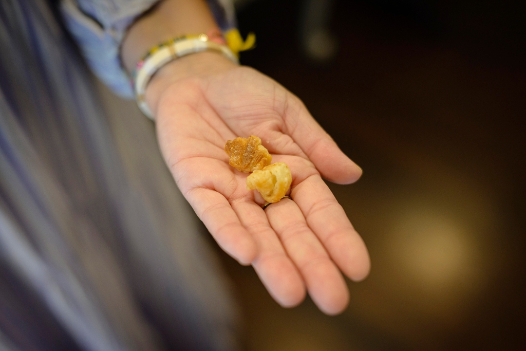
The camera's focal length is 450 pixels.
Work out which of the puffed snack piece located at (247, 154) and the yellow charm located at (239, 41) is closer to the camera. Answer in a sentence.
The puffed snack piece is closer.

Okay, and how long is the beaded bracelet located at (181, 51)? Tell me briefly.
7.6 centimetres or so.

narrower than 6 centimetres, the puffed snack piece located at (247, 154)? Return a boolean.
True

What width must the gripper clear to close on the yellow charm located at (239, 41)? Tell me briefly.
About 1.5 centimetres across.

